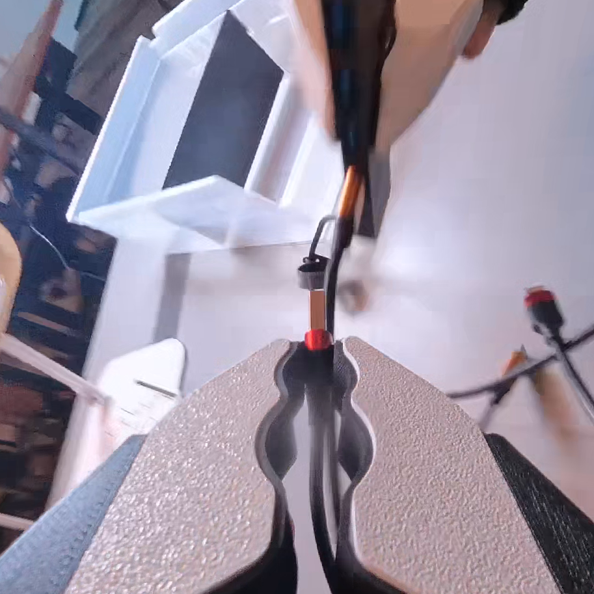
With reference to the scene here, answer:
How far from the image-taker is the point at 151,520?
0.074 metres

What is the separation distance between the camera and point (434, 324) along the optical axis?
0.305 meters

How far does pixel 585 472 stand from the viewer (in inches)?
8.38

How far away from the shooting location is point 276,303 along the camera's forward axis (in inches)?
16.70

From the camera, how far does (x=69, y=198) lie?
2293 mm

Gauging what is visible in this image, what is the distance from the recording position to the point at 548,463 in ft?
0.739

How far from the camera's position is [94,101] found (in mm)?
4465
